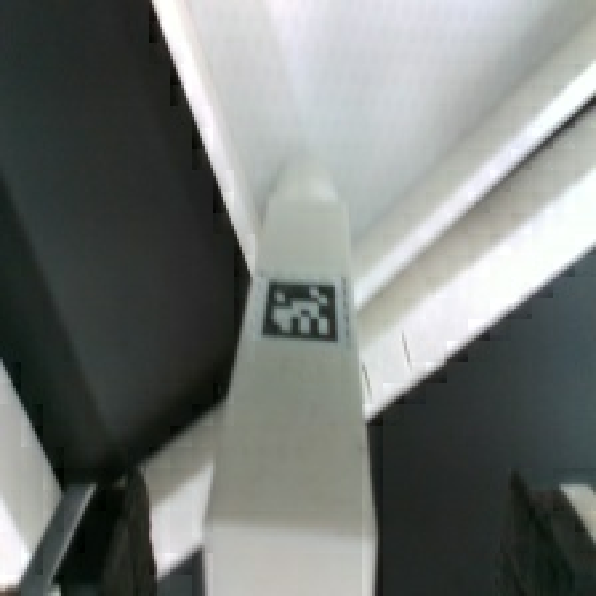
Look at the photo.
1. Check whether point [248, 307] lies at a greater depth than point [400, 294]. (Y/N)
N
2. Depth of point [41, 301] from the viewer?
Estimated at 20.9 cm.
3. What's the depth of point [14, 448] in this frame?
It's roughly 21.1 cm from the lens.
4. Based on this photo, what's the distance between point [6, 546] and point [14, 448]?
2.7 cm or so.
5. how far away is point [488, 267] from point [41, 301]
21.5 cm
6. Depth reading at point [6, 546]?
Somewhere near 20.2 cm.
